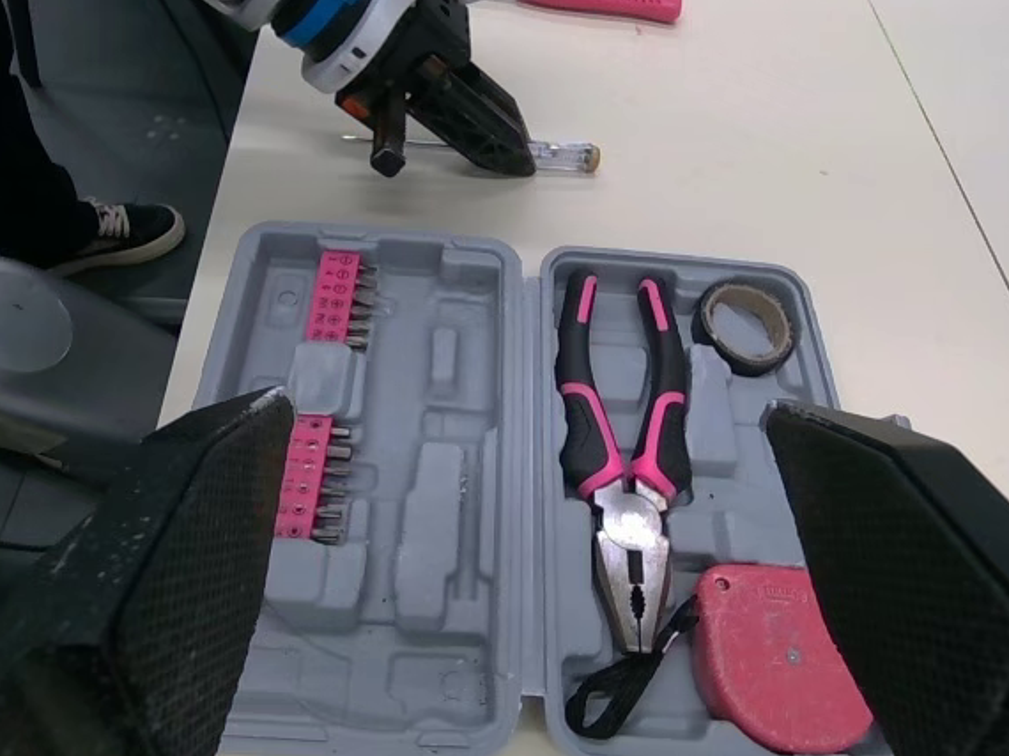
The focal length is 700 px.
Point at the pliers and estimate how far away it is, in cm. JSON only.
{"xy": [631, 498], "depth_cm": 25.0}
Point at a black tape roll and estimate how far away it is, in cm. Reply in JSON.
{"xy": [737, 294], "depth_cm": 30.4}
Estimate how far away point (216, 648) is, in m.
0.072
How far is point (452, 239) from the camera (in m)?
0.295
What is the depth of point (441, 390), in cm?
27.3
